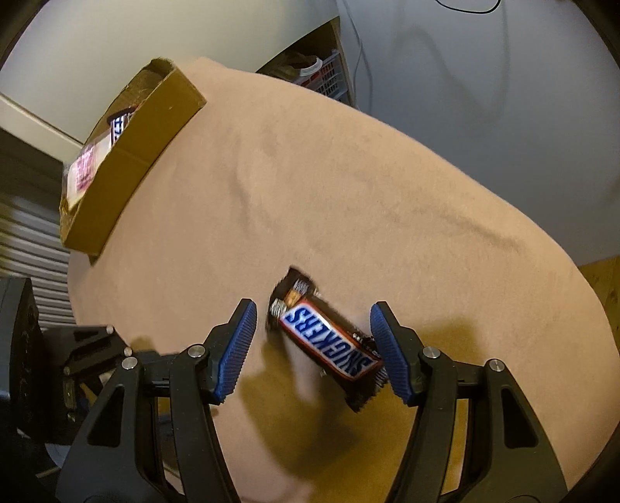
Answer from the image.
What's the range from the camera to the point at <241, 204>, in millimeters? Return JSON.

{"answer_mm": 171}

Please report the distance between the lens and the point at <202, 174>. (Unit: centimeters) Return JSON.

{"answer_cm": 19.2}

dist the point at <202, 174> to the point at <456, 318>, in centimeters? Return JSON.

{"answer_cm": 22.3}

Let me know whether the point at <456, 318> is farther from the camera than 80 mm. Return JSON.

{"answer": true}

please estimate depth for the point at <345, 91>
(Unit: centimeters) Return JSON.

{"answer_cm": 69.3}

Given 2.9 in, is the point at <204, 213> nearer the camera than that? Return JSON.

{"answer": false}

